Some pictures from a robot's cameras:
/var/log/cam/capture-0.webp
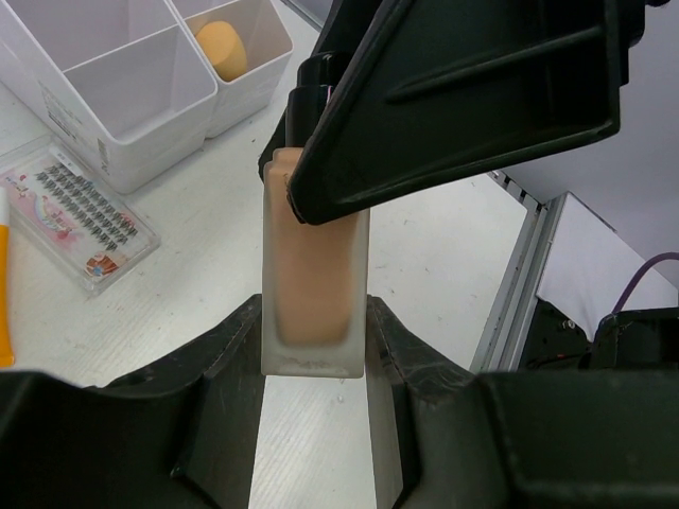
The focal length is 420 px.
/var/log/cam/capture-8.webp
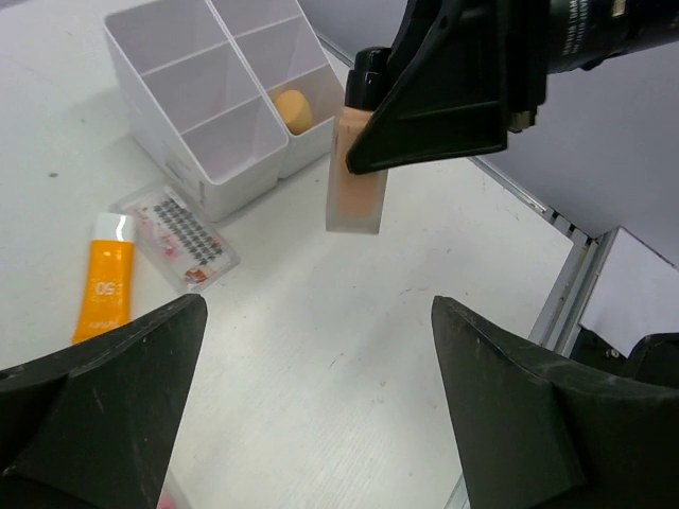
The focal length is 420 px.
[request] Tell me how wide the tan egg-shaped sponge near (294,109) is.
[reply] 1.2 inches
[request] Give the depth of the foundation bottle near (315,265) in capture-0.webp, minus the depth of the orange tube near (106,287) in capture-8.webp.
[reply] -9.1 inches
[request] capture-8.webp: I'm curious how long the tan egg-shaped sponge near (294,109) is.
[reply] 1.6 inches
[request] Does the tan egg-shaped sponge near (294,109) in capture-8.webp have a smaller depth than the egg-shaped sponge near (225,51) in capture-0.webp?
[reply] no
